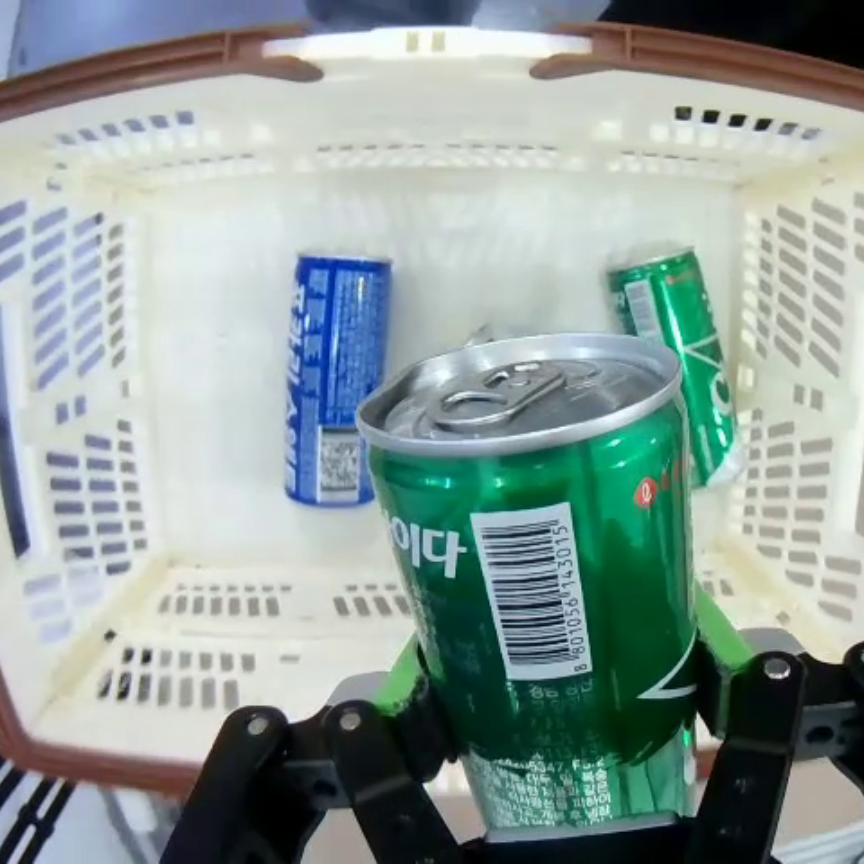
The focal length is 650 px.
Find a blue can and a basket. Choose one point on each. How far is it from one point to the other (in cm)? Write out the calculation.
Blue can: pixel (339, 319), depth ~ 31.9 cm
Basket: pixel (146, 589), depth ~ 33.7 cm
Difference across the image ~ 20.0 cm
Depth difference = 33.7 - 31.9 = 1.8 cm
Distance = sqrt(difference across the image**2 + depth difference**2) = sqrt(20.0**2 + 1.8**2) = 20.1 cm
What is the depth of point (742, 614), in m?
0.337
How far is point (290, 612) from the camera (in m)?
0.334
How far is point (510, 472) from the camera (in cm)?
9.3
